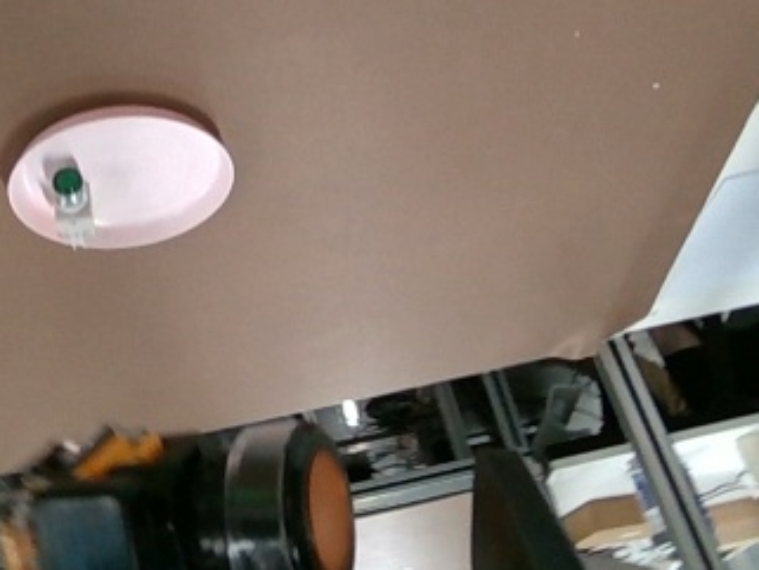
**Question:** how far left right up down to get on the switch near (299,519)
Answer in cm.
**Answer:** right by 2.2 and down by 6.4

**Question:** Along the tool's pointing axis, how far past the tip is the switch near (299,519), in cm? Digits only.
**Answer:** 11.8

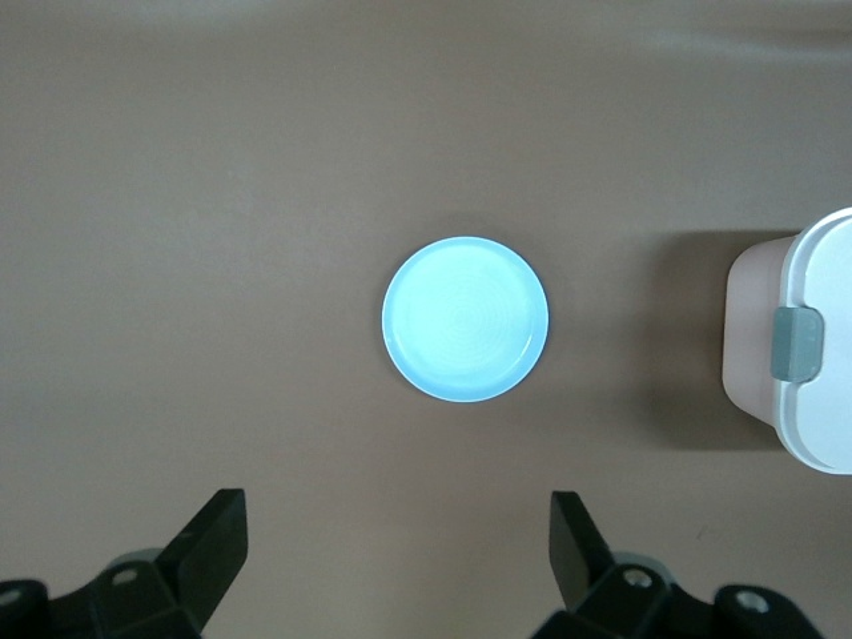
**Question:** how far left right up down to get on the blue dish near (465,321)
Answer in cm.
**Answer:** right by 4.9 and up by 2.9

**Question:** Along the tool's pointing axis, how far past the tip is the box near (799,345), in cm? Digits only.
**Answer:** 28.2

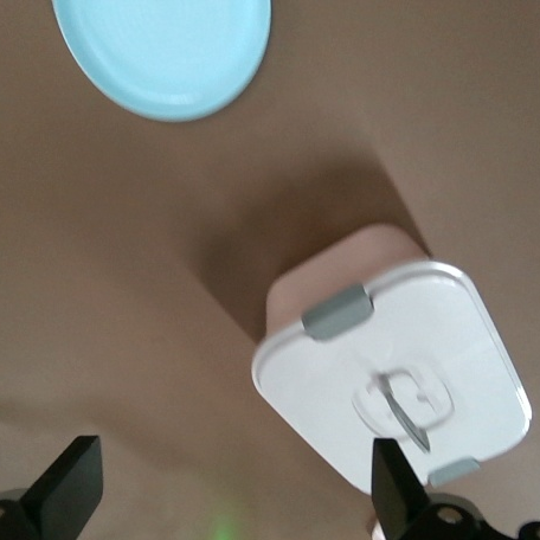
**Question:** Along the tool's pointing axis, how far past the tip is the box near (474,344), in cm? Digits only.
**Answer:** 29.6

